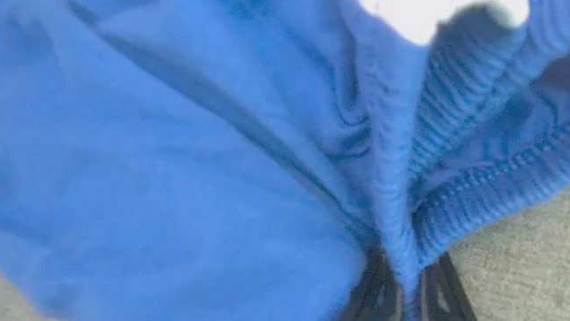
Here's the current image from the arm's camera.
Tell me if the spot at column 368, row 316 is beyond 3 cm from the camera.
yes
What depth does the camera see the spot at column 451, row 312 at, in cm? Round it.
Approximately 7 cm.
In this picture, how far from the camera is the spot at column 457, row 285, in cm? Round it.
Roughly 8 cm.
please estimate depth for the spot at column 486, row 249
Measure in cm. Round it.
The depth is 8 cm.
